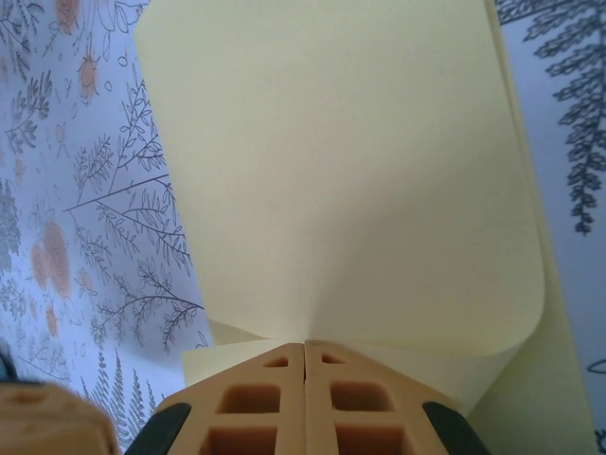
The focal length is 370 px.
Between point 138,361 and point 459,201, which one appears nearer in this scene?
point 459,201

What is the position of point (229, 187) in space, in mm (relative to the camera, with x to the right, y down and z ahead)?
(-21, -11, 106)

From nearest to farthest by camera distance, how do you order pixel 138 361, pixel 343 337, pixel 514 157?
1. pixel 514 157
2. pixel 343 337
3. pixel 138 361

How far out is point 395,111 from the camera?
7.1 cm

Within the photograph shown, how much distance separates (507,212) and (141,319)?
147 mm

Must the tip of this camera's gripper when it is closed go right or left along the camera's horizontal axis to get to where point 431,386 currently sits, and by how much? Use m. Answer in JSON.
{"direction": "right", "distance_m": 0.025}

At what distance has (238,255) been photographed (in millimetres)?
108

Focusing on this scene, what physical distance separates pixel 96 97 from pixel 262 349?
0.420ft

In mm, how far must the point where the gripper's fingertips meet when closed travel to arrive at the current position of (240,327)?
27

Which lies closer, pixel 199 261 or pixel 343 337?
pixel 343 337

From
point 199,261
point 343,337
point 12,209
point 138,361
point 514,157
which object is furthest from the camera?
point 12,209

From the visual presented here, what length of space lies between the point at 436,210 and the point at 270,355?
0.154ft

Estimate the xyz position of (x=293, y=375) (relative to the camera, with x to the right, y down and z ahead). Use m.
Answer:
(-0.002, 0.029, 0.073)

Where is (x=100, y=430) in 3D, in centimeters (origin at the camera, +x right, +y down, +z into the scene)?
(-5.3, 5.3, 9.6)

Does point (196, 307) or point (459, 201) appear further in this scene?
point (196, 307)

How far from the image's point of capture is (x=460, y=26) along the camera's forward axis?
6.2cm

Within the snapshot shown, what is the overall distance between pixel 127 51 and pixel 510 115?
0.131 metres

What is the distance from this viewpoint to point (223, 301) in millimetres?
116

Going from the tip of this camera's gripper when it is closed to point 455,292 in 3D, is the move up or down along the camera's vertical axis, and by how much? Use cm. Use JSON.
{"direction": "up", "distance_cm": 2.2}

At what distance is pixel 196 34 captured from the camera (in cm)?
10.5

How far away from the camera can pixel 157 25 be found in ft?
0.385

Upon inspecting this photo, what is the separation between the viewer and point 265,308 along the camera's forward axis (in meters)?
0.103

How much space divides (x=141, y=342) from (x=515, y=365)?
0.481 feet

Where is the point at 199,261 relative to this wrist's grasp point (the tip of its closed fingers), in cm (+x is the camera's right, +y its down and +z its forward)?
(-3.5, -2.3, 2.8)

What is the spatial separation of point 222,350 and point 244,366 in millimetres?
45

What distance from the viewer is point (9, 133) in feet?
0.830

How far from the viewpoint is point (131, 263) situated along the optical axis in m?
0.156
